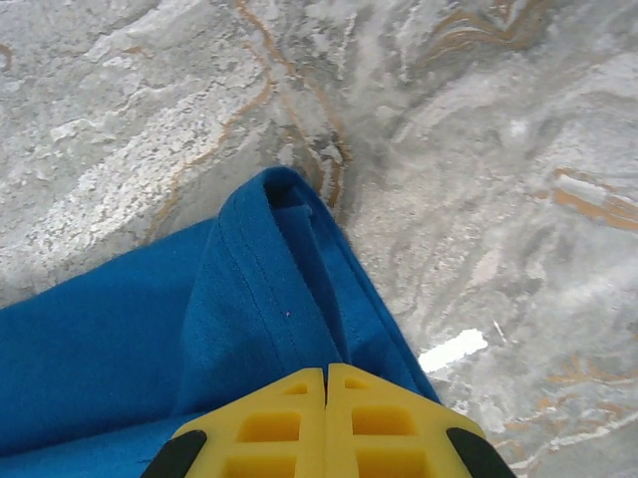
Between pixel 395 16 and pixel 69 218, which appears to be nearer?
pixel 395 16

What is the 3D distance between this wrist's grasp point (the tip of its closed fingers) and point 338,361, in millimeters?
16

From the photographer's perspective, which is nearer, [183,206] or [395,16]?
[395,16]

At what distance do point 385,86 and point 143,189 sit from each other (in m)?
0.104

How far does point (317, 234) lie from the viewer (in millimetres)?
150

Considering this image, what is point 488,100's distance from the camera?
0.141m

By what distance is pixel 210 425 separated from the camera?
2.59 inches

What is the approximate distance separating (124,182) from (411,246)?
0.119 metres

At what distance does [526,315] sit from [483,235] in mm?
38

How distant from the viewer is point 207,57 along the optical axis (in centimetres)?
14.5

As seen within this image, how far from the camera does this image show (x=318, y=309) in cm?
11.1

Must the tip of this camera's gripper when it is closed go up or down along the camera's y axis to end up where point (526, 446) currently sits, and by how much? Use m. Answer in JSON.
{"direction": "down", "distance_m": 0.056}

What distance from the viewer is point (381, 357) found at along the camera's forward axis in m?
0.158

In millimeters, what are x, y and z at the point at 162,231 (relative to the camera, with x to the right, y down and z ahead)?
(-65, -3, 161)

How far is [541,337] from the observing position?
15.9cm

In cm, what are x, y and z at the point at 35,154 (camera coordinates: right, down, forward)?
(-11.7, -3.5, 15.8)

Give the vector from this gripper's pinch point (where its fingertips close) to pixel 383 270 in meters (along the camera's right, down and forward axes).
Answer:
(0.024, -0.023, 0.064)

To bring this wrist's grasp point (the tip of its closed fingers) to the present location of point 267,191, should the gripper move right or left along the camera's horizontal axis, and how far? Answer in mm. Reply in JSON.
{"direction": "left", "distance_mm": 20}

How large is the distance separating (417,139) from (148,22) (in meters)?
0.110

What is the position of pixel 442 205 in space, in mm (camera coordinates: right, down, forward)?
(47, -13, 150)

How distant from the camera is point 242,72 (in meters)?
0.145

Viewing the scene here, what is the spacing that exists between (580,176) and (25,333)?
0.766 feet

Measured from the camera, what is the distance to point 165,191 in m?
0.157

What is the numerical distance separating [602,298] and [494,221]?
5.4cm
